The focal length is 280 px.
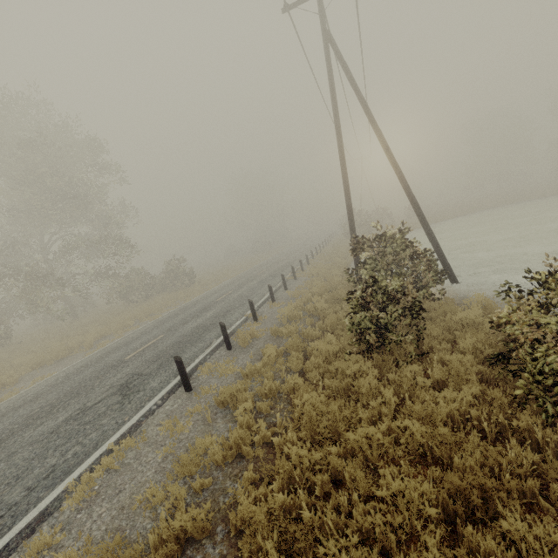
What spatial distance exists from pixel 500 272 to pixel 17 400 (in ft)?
62.3

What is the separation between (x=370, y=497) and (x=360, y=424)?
110 centimetres

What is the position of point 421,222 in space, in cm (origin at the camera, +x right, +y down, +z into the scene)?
(581, -229, 1137)

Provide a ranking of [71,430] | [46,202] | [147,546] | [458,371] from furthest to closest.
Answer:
[46,202]
[71,430]
[458,371]
[147,546]

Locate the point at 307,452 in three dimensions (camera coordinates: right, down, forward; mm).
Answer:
(429, 2633, 4223)

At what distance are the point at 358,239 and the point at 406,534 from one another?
7.09 meters

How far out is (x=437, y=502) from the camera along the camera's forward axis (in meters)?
3.40

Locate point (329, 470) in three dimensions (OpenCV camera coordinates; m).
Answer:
(0.75, 2.85, 4.15)

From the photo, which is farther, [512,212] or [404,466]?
[512,212]

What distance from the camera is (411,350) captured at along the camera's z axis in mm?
6527

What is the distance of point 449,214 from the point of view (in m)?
34.4

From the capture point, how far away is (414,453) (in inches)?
171

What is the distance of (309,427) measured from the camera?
5016mm

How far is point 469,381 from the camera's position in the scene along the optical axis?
5285 mm

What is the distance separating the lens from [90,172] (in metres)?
24.2

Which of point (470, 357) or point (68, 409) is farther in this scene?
point (68, 409)

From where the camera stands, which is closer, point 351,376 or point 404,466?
point 404,466

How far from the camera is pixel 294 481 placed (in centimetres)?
425

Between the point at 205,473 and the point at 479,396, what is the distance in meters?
4.96

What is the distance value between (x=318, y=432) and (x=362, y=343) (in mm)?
2999

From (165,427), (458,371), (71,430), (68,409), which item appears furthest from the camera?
(68,409)

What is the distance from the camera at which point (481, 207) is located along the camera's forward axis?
114ft
